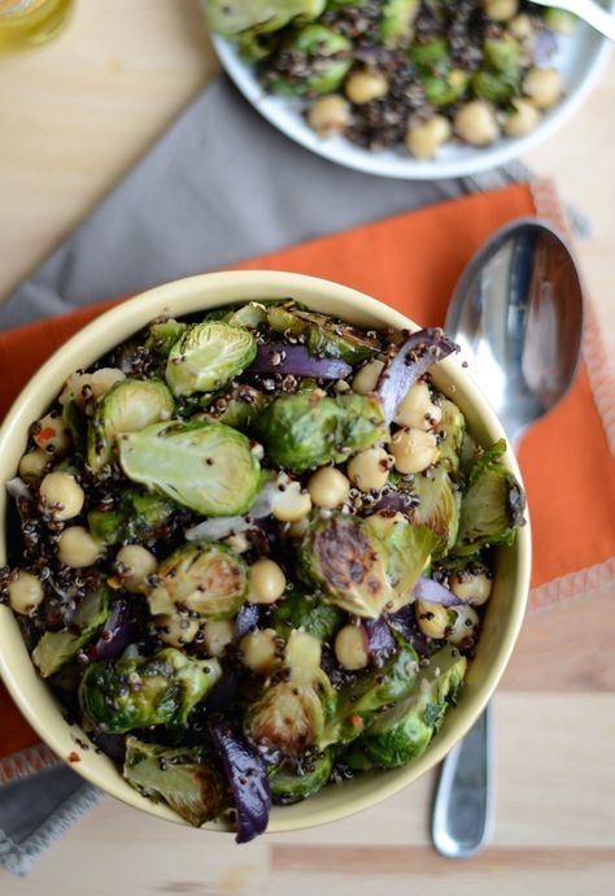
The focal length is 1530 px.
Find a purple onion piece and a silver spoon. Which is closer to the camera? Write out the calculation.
Purple onion piece: at (244, 781), depth ~ 39.1 cm
Silver spoon: at (520, 390), depth ~ 50.2 cm
Compare the depths: 39.1 < 50.2
Answer: purple onion piece
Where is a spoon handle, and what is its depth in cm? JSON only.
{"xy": [466, 792], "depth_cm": 49.9}
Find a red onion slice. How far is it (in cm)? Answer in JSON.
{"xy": [296, 362], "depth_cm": 40.0}
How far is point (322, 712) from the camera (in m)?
0.391
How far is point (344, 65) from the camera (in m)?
0.502
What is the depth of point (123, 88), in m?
0.508
